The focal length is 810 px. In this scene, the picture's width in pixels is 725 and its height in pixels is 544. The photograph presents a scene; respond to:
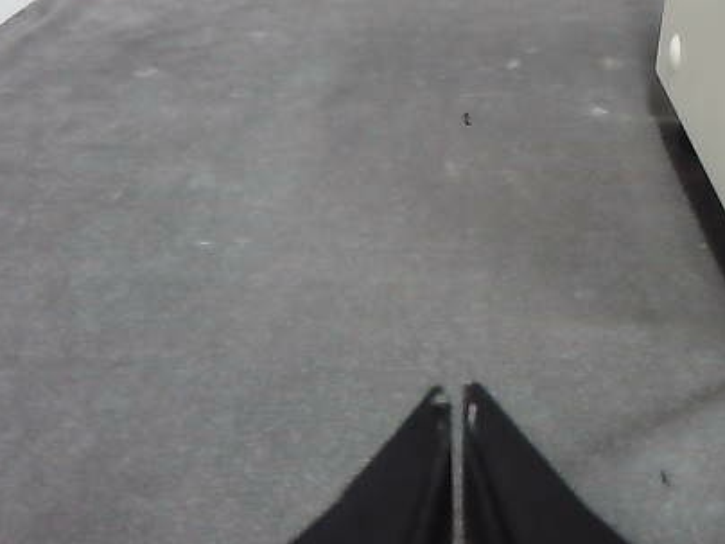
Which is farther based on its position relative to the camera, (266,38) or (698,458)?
(266,38)

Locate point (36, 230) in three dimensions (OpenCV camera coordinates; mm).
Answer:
(-147, -20, 393)

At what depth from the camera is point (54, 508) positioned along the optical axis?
0.265m

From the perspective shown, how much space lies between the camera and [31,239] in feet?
1.272

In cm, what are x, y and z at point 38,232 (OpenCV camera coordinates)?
(-14.6, -1.9, 39.1)

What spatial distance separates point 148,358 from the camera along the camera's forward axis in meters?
0.316

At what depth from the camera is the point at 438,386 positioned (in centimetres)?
28.7

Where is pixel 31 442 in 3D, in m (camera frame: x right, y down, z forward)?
(-0.107, 0.055, 0.288)

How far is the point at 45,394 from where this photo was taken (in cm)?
30.6

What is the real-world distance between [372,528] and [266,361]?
0.751ft

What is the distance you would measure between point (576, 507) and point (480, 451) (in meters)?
0.015

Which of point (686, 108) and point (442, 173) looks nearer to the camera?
point (686, 108)

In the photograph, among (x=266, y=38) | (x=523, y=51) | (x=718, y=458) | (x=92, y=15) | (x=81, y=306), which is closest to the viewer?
(x=718, y=458)

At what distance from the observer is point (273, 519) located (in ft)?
0.831

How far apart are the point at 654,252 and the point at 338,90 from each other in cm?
23.4

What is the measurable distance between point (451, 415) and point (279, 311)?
22.9 centimetres

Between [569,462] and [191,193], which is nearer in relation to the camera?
[569,462]

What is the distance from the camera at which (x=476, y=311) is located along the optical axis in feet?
1.051

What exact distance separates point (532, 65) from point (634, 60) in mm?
67

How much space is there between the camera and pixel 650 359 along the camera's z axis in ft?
0.951

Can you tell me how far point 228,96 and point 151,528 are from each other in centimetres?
30.5

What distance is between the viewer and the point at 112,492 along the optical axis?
0.879 ft

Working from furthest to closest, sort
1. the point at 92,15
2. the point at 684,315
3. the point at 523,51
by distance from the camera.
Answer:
the point at 92,15 > the point at 523,51 > the point at 684,315
